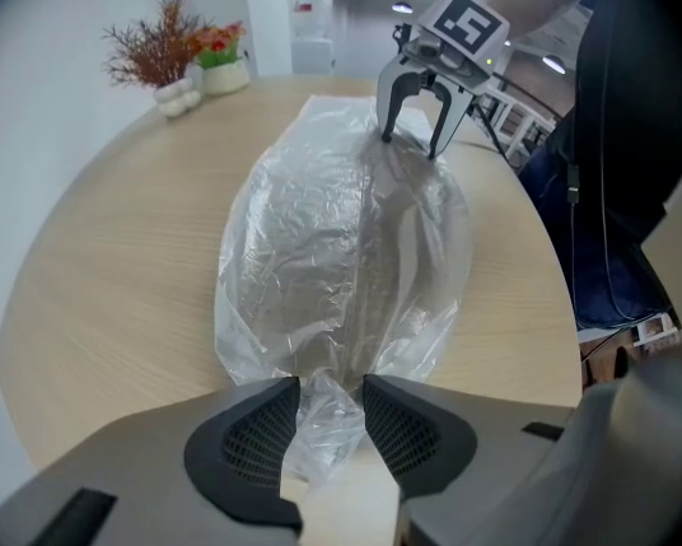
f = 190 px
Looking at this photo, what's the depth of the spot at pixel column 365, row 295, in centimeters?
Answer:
Roughly 13.0 centimeters.
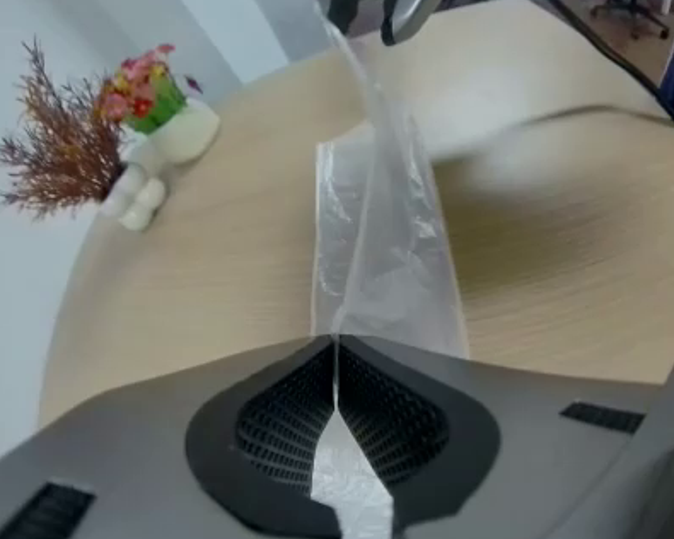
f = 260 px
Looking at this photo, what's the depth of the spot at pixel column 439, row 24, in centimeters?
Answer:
Roughly 26.3 centimeters.
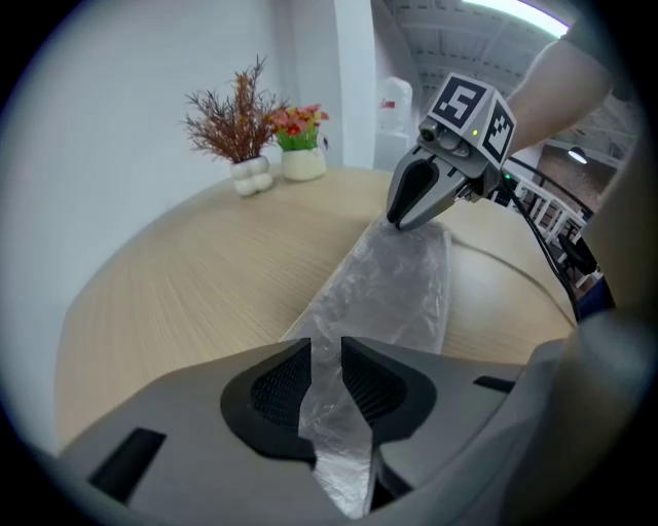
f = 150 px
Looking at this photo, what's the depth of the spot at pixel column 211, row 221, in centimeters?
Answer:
Roughly 27.6 centimeters.
